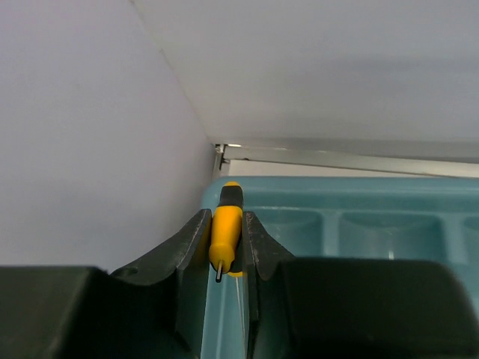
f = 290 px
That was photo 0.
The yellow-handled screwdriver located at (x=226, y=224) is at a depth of 13.0 centimetres.
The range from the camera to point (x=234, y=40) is 23.7 centimetres.
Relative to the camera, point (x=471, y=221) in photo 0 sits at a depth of 29.6 centimetres.
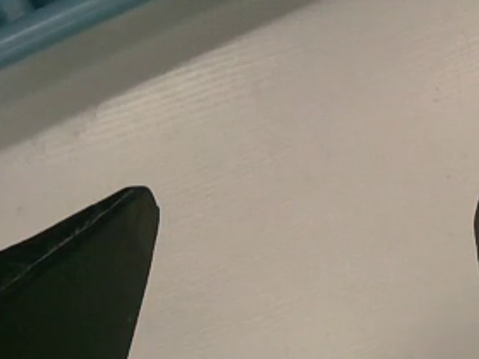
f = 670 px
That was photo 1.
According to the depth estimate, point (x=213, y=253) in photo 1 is 45.4 centimetres from the camera.
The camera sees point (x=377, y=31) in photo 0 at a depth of 20.8 centimetres.
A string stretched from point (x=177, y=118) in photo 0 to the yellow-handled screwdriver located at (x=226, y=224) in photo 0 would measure 22.4 centimetres.
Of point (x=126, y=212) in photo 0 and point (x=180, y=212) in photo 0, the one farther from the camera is point (x=180, y=212) in photo 0.
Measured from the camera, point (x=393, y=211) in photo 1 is 44.4 centimetres away.
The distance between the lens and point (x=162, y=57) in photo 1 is 45.6 centimetres.
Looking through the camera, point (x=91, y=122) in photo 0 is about 20.2 centimetres away.
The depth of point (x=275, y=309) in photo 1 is 45.1 centimetres.
